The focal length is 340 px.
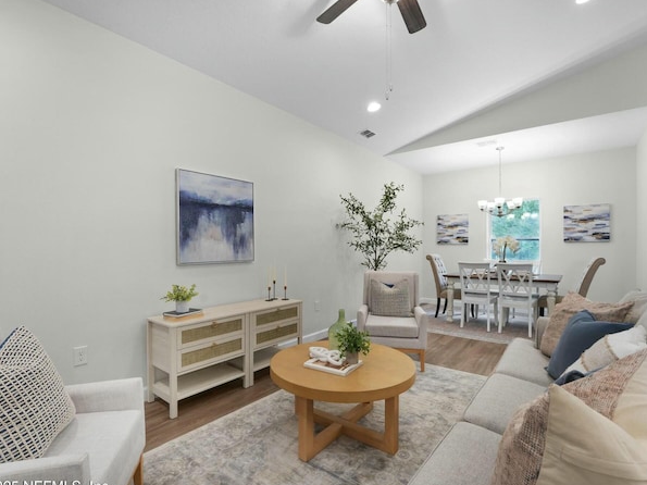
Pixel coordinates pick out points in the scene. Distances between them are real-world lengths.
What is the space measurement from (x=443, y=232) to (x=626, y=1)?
14.2 ft

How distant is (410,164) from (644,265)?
3672 millimetres

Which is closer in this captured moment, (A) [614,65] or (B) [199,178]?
(B) [199,178]

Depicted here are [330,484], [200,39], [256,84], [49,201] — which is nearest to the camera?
[330,484]

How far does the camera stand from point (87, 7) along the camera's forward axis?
232 centimetres

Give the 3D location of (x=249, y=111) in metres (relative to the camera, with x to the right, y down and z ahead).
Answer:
(-0.77, -1.37, 3.55)

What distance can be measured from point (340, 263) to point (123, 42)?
3.34 metres

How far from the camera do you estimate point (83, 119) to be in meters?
2.39

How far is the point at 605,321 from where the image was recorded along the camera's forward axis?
1.98 metres

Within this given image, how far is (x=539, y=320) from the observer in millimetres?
2612

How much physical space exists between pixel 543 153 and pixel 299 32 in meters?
4.74

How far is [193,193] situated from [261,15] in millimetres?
1526

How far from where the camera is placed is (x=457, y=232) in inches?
266

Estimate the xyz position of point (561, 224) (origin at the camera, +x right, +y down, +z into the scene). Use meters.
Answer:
(4.04, -0.30, 5.74)

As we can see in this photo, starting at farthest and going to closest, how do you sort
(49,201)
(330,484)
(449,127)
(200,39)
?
1. (449,127)
2. (200,39)
3. (49,201)
4. (330,484)

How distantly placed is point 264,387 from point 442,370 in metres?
1.70

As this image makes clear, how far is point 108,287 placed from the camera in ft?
8.14

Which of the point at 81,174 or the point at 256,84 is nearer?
the point at 81,174

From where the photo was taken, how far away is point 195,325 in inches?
101

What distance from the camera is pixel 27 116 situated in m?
2.16

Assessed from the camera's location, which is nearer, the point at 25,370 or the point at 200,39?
the point at 25,370

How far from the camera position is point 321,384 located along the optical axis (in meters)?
1.84

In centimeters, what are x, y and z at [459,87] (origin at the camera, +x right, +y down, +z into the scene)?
(161, -183, 402)
